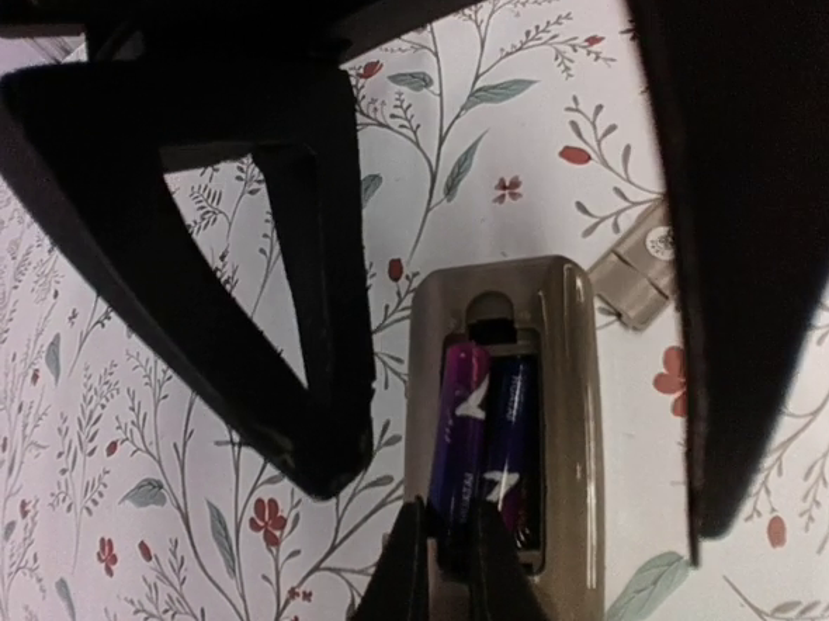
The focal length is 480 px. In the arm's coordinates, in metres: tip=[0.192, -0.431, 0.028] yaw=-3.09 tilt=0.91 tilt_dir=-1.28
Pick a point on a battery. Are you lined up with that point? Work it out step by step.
Battery: pixel (457, 467)
Spot straight below the gripper: (447, 520)
Error right in the picture ≈ 0.004 m
Error up in the picture ≈ 0.012 m
Picture right, in the arm's axes = (cos(yaw), sin(yaw)) = (cos(-3.09), sin(-3.09)) = (-0.999, -0.052)
Picture up, in the arm's axes = (-sin(yaw), cos(yaw)) = (0.052, -0.999)
Move = error right * picture right + error up * picture up = 0.004 * (-0.999, -0.052) + 0.012 * (0.052, -0.999) = (-0.003, -0.012) m
Target = tip + move = (0.192, -0.431) + (-0.003, -0.012) = (0.189, -0.443) m
Distance to move = sqrt((-0.003)^2 + (-0.012)^2) = 0.012 m
Lined up (within 0.02 m)? 0.012 < 0.02, so yes
